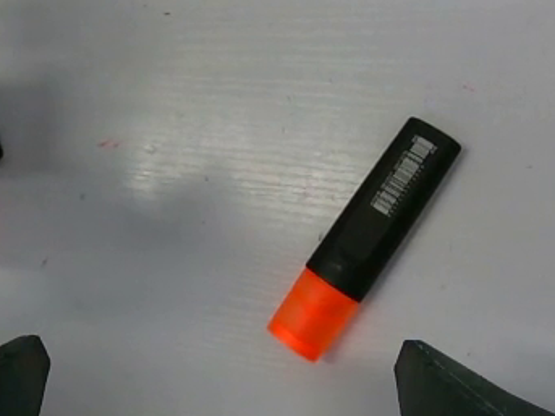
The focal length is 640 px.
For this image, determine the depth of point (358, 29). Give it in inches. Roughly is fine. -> 11 in.
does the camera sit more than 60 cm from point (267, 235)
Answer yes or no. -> No.
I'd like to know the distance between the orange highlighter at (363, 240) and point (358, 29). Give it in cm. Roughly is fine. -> 9 cm.
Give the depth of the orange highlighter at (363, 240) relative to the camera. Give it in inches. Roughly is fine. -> 10 in.
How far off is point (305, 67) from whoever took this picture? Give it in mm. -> 281 mm.
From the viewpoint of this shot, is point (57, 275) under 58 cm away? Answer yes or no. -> Yes.
